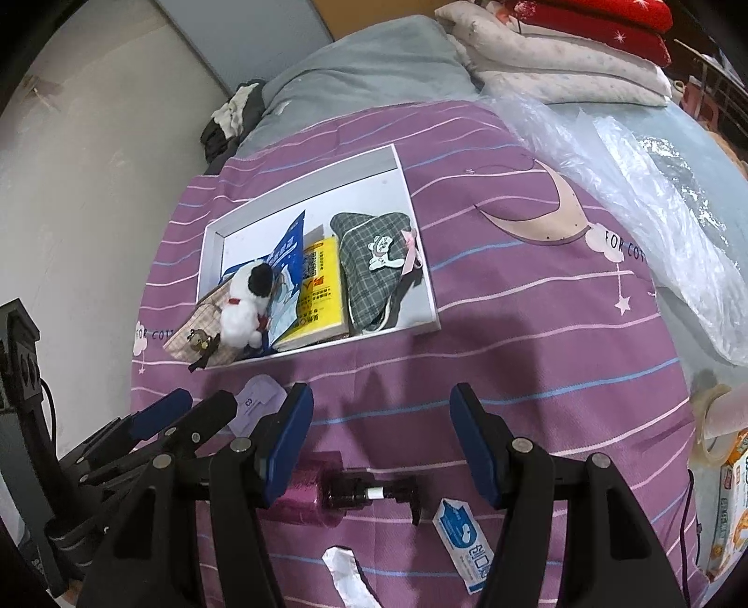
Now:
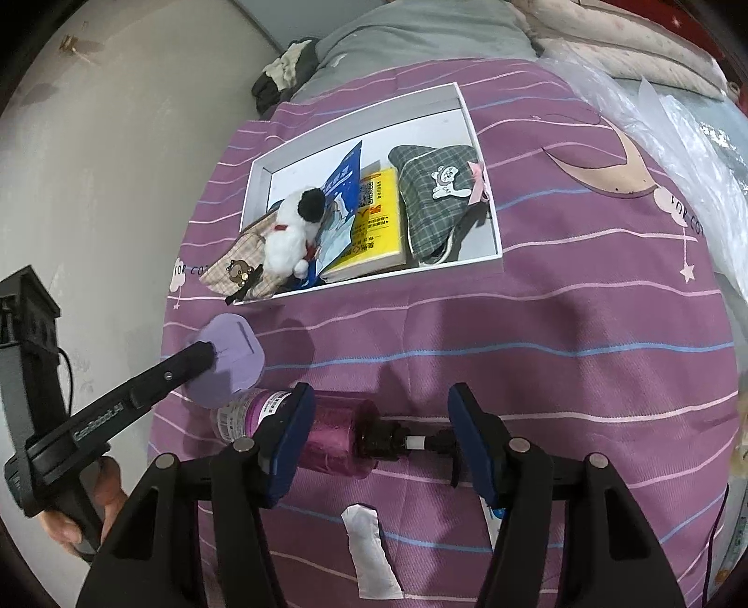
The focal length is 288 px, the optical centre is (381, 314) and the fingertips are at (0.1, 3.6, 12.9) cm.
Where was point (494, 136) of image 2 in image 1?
[428, 196]
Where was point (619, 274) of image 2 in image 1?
[551, 323]
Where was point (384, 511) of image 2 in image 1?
[359, 551]
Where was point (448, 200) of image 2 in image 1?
[383, 271]
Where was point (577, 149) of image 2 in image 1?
[509, 203]
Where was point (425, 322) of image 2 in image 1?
[372, 384]
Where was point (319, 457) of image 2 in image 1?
[294, 510]
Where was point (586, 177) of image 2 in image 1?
[518, 229]
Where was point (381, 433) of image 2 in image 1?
[345, 487]
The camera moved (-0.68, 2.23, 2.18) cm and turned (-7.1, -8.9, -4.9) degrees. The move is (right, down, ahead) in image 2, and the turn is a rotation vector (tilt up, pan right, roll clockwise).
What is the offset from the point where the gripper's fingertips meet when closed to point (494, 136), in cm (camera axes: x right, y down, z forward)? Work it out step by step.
Match in image 1: (428, 196)
Lens distortion: too large to triangulate
Depth ≈ 21.2 cm
Right of the camera ≈ 10.4 cm
Down from the camera ≈ -16.3 cm
From the fingertips = (right, down, depth) − fingertips = (10.4, -16.3, 21.2) − (0.1, 3.6, 12.9) = (10.3, -19.9, 8.3) cm
Would the fingertips close on that exact spot? no
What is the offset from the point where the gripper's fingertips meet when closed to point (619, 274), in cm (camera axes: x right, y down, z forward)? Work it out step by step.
Match in image 1: (551, 323)
Lens distortion: too large to triangulate
Depth ≈ 14.0 cm
Right of the camera ≈ 15.8 cm
Down from the camera ≈ -2.6 cm
From the fingertips = (right, down, depth) − fingertips = (15.8, -2.6, 14.0) − (0.1, 3.6, 12.9) = (15.7, -6.2, 1.1) cm
Would the fingertips close on that exact spot? no
